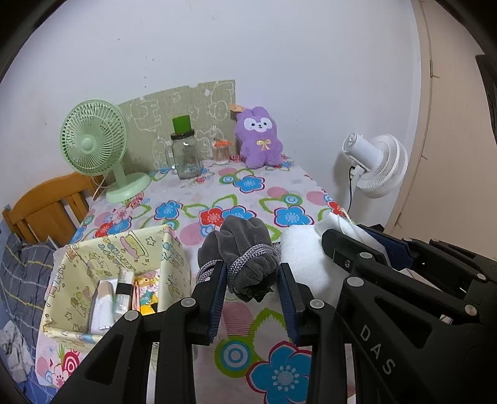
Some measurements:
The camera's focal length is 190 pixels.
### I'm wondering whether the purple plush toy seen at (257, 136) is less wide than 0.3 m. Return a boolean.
true

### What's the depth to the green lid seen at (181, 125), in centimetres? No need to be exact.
47 cm

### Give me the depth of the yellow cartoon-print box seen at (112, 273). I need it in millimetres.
250 mm

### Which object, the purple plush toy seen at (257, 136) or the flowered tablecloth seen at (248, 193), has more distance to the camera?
the purple plush toy

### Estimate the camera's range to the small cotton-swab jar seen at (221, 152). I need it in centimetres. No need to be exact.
60 cm

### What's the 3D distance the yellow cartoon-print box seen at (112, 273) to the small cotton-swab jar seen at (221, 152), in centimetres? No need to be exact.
48 cm

